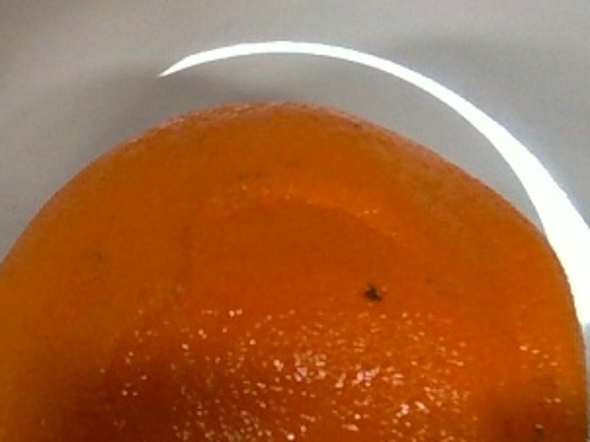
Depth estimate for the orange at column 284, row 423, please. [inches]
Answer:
~3 in.
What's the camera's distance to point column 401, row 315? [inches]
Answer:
~3 in.
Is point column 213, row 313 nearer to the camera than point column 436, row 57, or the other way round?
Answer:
Point column 213, row 313.
